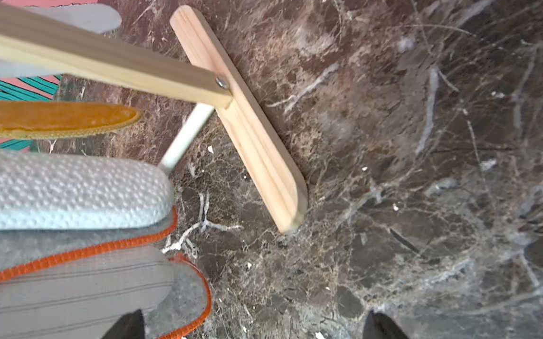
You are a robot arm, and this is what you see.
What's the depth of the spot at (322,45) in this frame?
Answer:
~208 millimeters
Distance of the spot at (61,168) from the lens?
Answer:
~117 millimeters
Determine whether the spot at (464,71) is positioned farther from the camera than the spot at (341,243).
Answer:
no
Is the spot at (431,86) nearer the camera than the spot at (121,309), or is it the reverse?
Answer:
the spot at (121,309)
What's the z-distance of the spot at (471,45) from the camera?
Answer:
~157 millimeters
